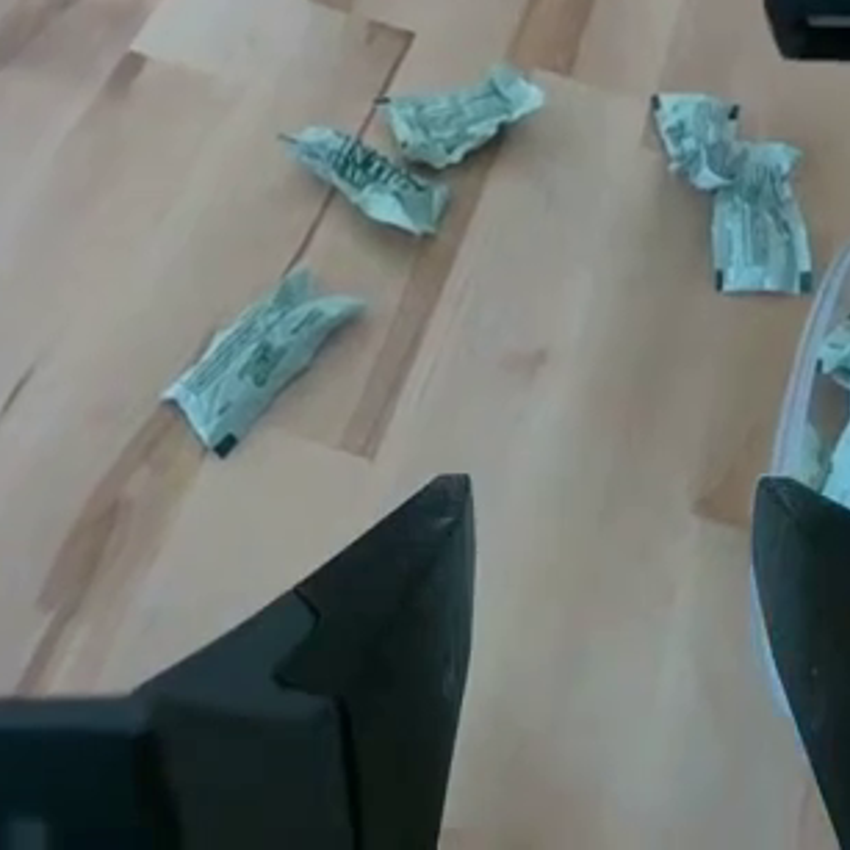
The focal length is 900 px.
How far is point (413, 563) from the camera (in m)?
0.080
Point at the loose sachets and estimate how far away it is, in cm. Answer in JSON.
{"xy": [256, 358], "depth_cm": 24.5}
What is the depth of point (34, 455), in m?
0.237
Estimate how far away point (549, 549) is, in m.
0.242
